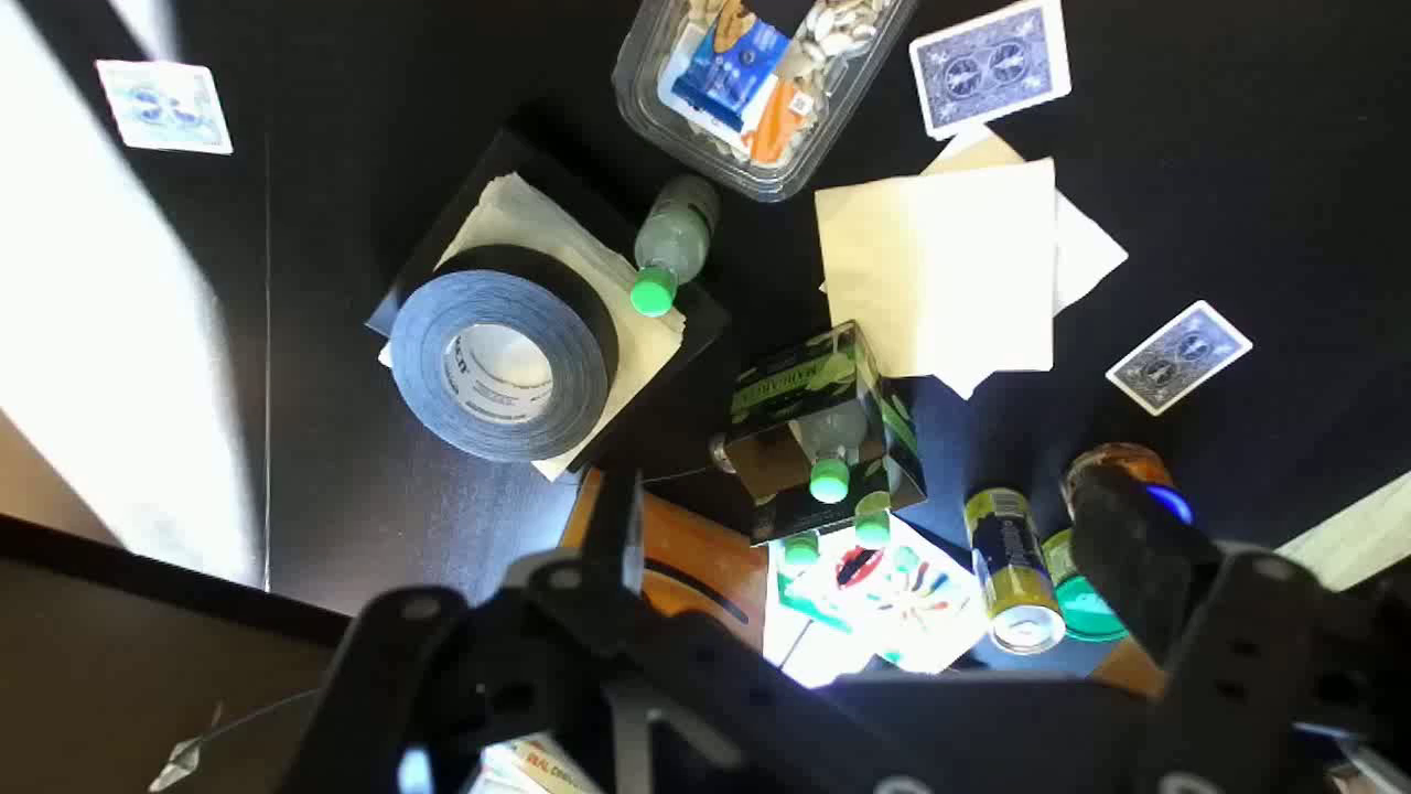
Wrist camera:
The true width of the tape is 0.151 metres.
A string stretched from the bottle located at (x=674, y=238) to the box located at (x=816, y=376) would measure 0.168 metres.
